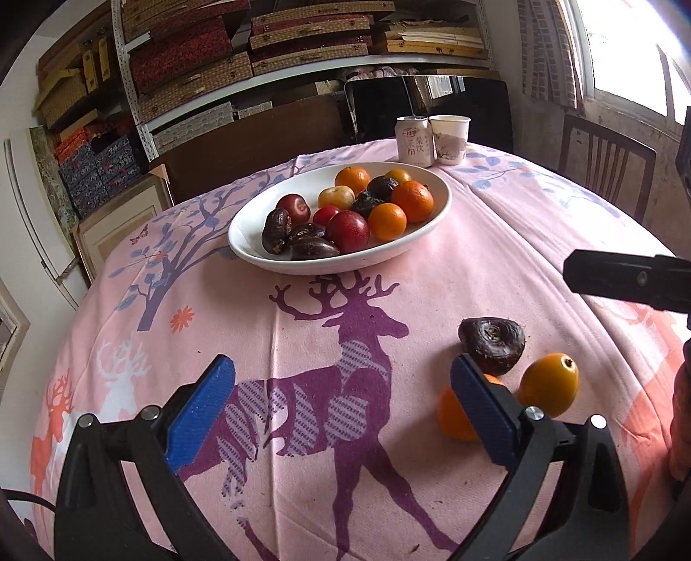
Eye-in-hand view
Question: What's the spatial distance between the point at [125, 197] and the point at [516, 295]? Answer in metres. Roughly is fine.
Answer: approximately 1.38 metres

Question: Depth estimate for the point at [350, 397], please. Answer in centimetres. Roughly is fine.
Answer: approximately 15 centimetres

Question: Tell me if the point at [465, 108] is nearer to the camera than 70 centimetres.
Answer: no

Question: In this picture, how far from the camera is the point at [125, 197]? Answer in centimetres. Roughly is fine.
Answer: approximately 86 centimetres

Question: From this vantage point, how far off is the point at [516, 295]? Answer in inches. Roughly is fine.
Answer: approximately 7 inches

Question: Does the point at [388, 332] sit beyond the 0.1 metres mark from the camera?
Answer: yes

